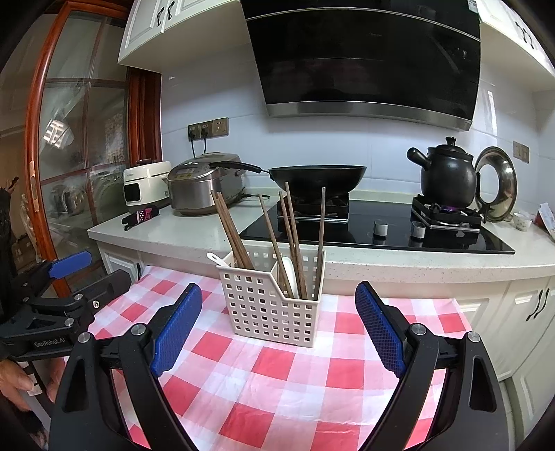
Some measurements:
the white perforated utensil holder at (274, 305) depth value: 30 cm
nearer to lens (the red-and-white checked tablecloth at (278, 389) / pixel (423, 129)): the red-and-white checked tablecloth at (278, 389)
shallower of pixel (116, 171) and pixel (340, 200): pixel (340, 200)
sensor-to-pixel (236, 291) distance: 30 cm
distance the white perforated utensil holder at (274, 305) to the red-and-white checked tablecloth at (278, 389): 13 cm
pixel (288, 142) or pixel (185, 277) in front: pixel (185, 277)
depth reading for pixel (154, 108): 99 cm
